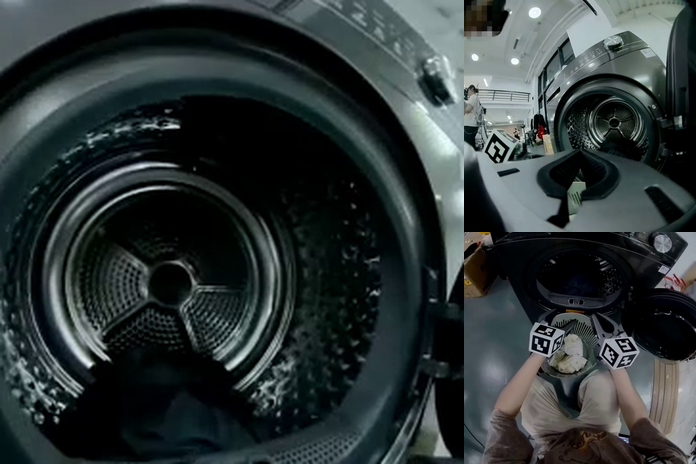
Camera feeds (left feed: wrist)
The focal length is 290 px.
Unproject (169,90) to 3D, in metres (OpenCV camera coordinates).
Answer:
(-0.043, -0.095, 0.201)

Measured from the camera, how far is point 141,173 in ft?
2.028

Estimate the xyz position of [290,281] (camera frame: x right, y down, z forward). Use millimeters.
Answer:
(137, 113, 674)

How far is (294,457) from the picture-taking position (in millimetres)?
225

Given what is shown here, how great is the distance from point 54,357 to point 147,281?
238 mm

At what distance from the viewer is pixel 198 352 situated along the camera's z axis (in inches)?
24.87

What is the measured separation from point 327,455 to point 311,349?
34.9cm

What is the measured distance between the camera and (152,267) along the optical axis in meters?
0.627

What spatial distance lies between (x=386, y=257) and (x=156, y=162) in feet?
1.595

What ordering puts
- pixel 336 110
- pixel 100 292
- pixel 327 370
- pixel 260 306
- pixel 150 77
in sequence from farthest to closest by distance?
pixel 260 306 → pixel 100 292 → pixel 327 370 → pixel 336 110 → pixel 150 77

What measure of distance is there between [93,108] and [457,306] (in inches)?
14.13

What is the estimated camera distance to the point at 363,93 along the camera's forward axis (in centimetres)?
24.5

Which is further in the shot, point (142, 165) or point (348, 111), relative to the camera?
point (142, 165)

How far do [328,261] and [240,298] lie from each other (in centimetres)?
23.4

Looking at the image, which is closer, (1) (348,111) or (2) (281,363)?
(1) (348,111)

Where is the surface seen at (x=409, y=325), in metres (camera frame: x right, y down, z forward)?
(0.191, 0.094, 0.263)

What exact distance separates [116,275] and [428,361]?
58.2 cm

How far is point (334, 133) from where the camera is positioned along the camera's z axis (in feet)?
0.800

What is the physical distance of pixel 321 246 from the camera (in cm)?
58.5

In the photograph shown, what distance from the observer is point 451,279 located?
272mm

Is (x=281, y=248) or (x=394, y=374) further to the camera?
(x=281, y=248)

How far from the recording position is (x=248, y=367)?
63.1 cm

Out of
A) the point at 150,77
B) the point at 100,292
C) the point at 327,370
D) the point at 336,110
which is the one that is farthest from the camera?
the point at 100,292
